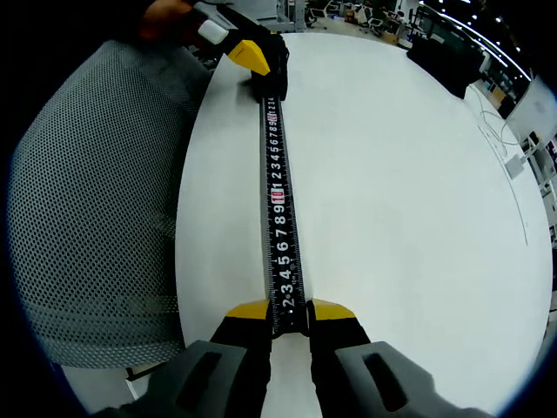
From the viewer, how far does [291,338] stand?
11.7 cm

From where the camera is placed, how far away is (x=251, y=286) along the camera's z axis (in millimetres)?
133

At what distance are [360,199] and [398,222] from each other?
0.042 m

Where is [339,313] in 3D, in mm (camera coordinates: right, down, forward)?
(29, 52, 84)

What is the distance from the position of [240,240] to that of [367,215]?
0.110 metres

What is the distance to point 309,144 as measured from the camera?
0.178m

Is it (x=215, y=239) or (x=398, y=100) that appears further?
(x=398, y=100)

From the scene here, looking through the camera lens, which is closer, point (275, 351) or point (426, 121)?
point (275, 351)

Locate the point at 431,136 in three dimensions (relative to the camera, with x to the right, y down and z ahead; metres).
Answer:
(0.210, -0.112, 0.186)

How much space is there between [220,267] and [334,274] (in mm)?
90

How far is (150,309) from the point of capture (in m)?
0.115

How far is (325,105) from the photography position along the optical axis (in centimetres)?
20.2

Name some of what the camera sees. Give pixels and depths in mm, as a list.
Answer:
- numbered blade [276,192]: 153 mm
- case [276,77]: 175 mm

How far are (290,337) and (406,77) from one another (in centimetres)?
49.1

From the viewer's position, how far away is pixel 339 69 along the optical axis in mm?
246

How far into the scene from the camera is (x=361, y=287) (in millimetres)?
129

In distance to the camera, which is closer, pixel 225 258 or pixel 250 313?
pixel 250 313

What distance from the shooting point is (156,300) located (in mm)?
125
